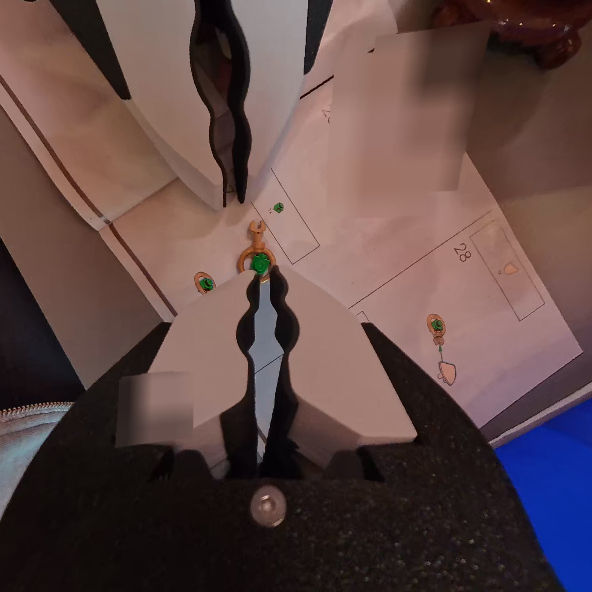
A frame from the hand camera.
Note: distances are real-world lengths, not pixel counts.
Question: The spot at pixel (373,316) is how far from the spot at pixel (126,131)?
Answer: 0.152 meters

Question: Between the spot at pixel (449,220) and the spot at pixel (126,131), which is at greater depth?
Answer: the spot at pixel (449,220)

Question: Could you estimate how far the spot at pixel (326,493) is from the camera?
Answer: 0.051 meters

